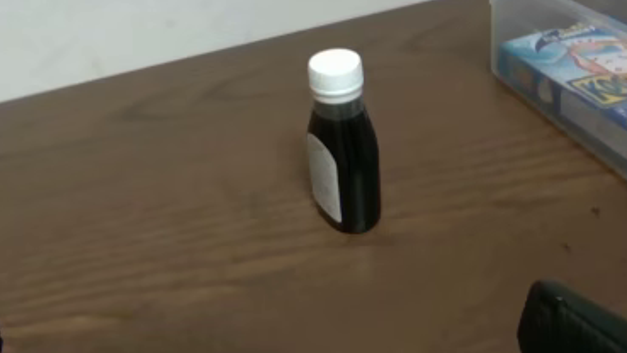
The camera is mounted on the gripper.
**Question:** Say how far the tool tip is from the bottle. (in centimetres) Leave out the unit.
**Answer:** 22.6

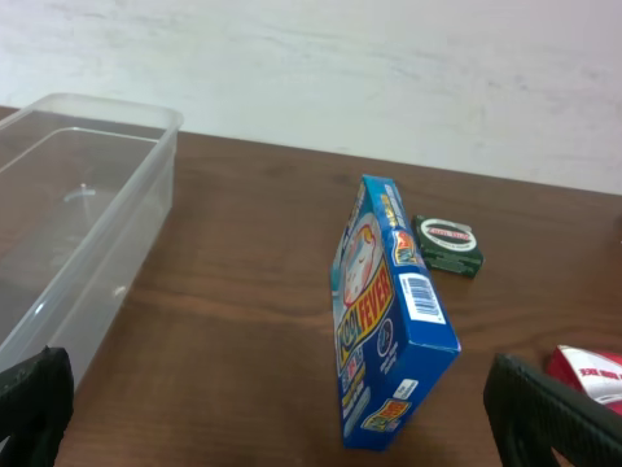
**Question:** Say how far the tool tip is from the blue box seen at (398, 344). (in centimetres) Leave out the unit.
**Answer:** 13.3

